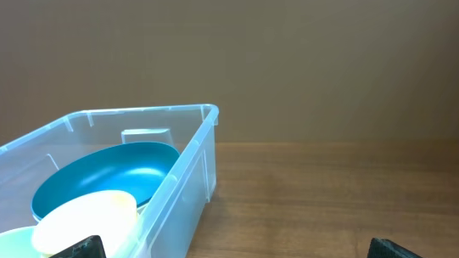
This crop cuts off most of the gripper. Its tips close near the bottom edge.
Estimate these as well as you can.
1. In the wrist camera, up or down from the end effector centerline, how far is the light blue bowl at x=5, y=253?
15.3 centimetres down
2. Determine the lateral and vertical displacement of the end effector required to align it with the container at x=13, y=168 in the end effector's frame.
30.4 centimetres to the left, 10.0 centimetres down
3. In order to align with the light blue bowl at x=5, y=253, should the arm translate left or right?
left
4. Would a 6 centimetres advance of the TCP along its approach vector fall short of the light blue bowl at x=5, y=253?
yes
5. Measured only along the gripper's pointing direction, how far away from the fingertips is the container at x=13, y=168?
approximately 24.1 centimetres
